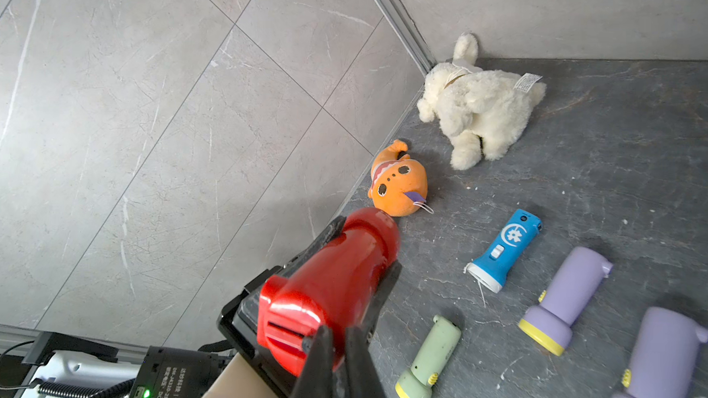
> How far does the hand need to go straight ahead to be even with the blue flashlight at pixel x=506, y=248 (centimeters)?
Roughly 24.1 cm.
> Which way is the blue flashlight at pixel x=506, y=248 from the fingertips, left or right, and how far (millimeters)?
230 mm right.
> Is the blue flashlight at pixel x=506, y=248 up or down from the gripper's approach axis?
Down.
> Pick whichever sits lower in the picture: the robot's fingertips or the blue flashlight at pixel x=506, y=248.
The robot's fingertips.
